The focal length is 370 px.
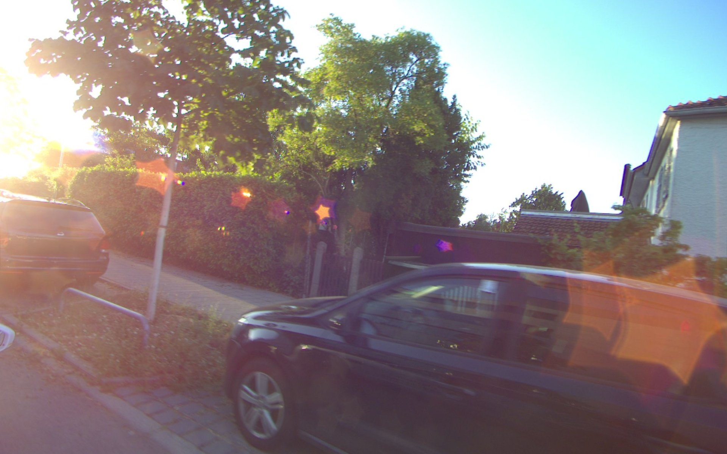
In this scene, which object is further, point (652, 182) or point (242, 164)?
point (652, 182)

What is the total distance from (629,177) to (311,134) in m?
15.7

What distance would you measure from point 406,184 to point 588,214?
32.8 ft

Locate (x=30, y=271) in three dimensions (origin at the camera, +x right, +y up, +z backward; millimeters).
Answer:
(-4822, -478, -5392)

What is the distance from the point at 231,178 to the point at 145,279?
288 centimetres

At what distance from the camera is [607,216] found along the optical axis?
15.0 meters

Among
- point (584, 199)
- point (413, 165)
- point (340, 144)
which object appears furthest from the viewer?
point (584, 199)

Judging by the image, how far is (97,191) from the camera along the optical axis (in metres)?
12.9

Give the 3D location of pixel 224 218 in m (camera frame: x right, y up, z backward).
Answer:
(-3.38, 0.43, -8.99)

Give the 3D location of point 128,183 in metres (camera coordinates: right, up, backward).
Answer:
(-7.43, 1.62, -11.72)

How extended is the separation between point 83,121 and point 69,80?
712 millimetres

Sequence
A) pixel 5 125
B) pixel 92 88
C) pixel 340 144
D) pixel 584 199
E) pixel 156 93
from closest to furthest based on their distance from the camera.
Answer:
pixel 156 93
pixel 92 88
pixel 340 144
pixel 5 125
pixel 584 199

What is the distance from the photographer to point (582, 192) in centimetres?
1623

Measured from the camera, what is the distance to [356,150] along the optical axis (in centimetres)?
785

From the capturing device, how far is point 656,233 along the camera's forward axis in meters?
5.67

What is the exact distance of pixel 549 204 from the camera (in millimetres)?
35072

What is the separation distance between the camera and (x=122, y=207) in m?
11.7

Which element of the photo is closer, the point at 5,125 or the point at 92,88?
the point at 92,88

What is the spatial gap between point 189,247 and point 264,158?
237 inches

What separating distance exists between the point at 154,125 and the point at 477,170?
422 inches

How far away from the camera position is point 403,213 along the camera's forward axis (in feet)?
32.0

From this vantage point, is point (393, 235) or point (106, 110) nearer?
point (106, 110)

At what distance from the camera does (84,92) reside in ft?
14.7
